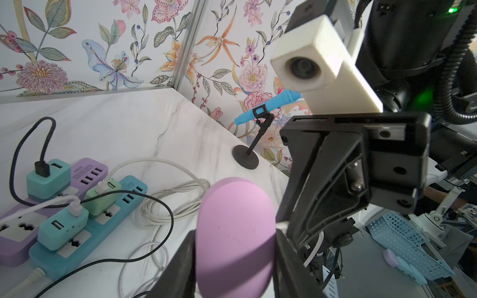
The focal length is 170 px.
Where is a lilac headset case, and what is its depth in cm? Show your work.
Position in the image: (246, 241)
Endpoints: (195, 237), (274, 237)
Size in the image = 274 − 195 = 79 px
True size ≈ 3.6 cm
Depth = focal length × true size ÷ size in the image = 170 × 3.6 ÷ 79 = 7.7 cm
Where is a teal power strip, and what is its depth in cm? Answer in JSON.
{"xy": [58, 262], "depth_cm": 20.7}
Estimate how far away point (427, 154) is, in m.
0.10
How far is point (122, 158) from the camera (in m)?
0.39
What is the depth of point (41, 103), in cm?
39.0
